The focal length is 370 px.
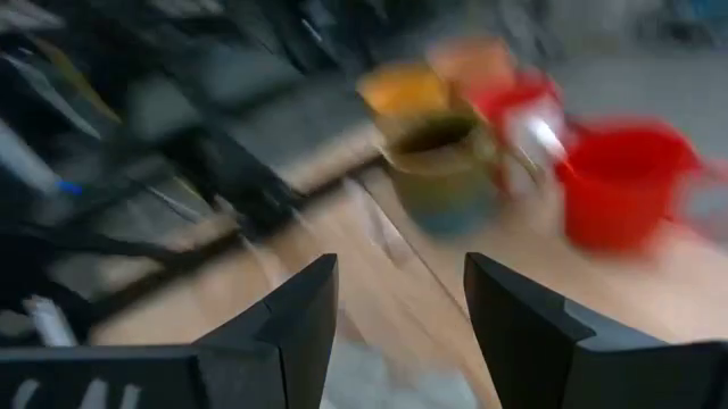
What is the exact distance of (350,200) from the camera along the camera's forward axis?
2.446 ft

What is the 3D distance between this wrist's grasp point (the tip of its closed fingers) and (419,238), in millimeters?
296

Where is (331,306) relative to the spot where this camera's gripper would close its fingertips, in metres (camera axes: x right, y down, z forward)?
(-0.020, 0.006, -0.018)

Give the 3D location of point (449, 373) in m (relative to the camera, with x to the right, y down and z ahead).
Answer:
(0.091, 0.193, 0.422)

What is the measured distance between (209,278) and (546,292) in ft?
2.308

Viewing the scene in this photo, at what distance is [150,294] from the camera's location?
0.693m

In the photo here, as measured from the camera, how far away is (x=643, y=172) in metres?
0.306

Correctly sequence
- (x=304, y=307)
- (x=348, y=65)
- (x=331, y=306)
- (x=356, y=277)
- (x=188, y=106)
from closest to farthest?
(x=304, y=307), (x=331, y=306), (x=356, y=277), (x=188, y=106), (x=348, y=65)

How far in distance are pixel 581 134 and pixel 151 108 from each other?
1216 millimetres

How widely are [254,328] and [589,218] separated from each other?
0.976ft

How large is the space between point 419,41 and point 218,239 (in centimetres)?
346.6

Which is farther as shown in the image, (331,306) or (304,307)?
(331,306)

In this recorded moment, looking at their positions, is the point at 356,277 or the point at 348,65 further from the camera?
the point at 348,65

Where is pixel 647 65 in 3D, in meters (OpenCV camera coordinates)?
(1.815, -0.921, 2.395)

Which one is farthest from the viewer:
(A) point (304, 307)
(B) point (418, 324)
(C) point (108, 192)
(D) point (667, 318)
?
(C) point (108, 192)

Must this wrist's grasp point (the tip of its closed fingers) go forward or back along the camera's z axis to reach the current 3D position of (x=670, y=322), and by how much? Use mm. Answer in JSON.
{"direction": "forward", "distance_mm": 155}

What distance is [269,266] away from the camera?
0.665 metres

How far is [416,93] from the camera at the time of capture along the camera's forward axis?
413mm

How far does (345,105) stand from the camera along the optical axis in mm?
3180

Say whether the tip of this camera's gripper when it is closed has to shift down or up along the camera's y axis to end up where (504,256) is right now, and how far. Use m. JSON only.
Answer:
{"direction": "down", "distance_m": 0.030}

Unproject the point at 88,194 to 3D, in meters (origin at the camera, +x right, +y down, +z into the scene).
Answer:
(-0.762, -0.029, 0.983)

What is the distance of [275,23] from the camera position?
320.2 cm

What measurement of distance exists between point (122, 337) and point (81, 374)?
2.456 feet

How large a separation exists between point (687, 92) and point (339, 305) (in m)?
2.488

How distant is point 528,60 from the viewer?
295.0 centimetres

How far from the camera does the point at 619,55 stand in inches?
102.07

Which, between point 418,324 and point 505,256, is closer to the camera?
point 505,256
